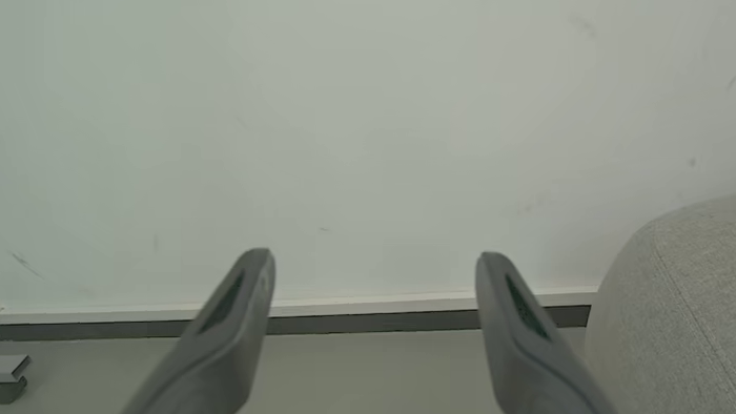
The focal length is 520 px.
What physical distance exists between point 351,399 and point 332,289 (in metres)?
0.170

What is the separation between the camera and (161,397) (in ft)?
0.243

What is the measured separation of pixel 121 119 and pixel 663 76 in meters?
0.683

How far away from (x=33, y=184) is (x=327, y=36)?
0.525m

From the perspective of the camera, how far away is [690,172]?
62.0cm

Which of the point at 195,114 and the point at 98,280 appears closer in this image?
the point at 195,114

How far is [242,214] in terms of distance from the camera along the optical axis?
0.760m

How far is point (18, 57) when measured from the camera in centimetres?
69.4

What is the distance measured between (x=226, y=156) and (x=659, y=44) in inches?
21.51

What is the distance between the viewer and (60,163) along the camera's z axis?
2.521ft

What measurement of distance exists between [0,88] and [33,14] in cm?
13.3

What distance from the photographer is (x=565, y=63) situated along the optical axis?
0.584 meters

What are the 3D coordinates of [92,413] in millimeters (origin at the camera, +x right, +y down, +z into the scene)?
(-428, 320, 785)

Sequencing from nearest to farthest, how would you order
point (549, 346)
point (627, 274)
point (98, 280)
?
point (549, 346), point (627, 274), point (98, 280)

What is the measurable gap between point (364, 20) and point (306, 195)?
0.250 meters

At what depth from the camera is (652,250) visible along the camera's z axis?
388 mm

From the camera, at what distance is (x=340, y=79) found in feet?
2.087

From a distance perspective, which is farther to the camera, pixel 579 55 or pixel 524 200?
pixel 524 200

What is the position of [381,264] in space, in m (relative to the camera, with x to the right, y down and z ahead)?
(0.019, 0.086, 0.766)

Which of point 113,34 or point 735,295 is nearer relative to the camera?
point 735,295

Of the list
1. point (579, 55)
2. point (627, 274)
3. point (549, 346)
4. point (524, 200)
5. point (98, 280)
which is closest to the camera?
point (549, 346)

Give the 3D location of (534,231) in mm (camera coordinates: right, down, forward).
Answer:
(227, 34, 697)

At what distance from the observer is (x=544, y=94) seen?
604 millimetres
